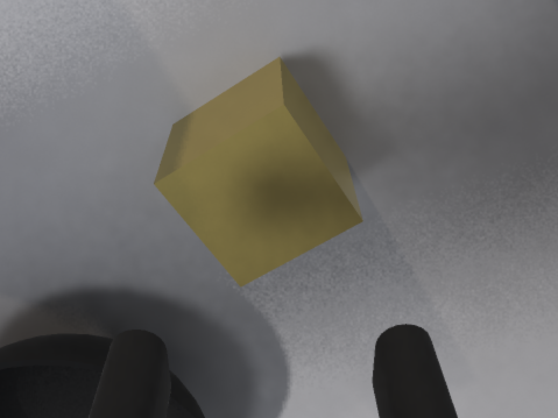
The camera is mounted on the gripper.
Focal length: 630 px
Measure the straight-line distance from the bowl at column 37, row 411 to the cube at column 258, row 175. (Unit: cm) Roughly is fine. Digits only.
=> 19
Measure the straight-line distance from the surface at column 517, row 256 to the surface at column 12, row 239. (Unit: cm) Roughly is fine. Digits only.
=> 21
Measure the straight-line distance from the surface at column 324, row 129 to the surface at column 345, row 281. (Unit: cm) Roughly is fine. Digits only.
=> 8
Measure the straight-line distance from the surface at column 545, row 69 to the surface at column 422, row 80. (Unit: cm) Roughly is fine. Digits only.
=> 4
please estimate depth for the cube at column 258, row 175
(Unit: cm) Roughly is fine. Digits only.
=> 19
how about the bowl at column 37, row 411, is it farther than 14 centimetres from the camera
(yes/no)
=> Yes
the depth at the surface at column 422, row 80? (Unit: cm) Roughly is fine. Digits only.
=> 23
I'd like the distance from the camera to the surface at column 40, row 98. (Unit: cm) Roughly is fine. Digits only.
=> 23
